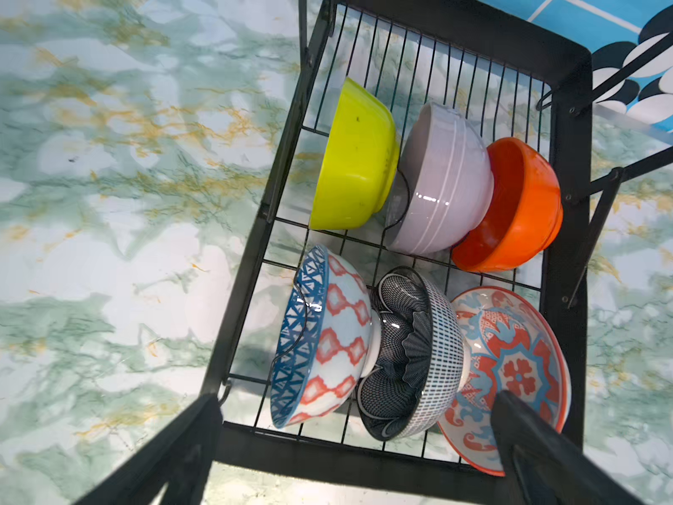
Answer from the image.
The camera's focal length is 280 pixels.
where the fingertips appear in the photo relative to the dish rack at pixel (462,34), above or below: Below
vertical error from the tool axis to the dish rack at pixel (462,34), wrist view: Up by 6 inches
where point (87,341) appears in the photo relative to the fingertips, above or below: Above
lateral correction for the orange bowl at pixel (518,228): Right
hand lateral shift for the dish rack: Right by 5 inches
